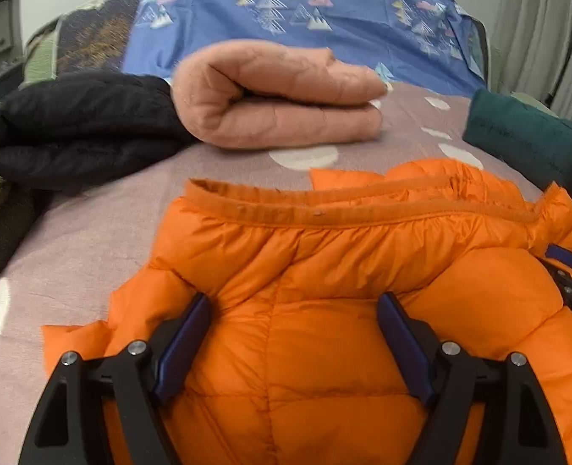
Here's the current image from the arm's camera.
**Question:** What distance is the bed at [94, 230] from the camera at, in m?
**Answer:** 0.166 metres.

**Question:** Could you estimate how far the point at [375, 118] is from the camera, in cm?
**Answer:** Roughly 25.9 centimetres from the viewpoint.

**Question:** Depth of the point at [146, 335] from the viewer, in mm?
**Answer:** Depth: 86 millimetres.

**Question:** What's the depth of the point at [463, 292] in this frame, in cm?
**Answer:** 10.3 centimetres.

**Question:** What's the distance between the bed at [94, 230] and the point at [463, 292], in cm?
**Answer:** Roughly 24.7 centimetres.

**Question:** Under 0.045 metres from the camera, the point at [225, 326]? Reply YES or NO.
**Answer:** NO

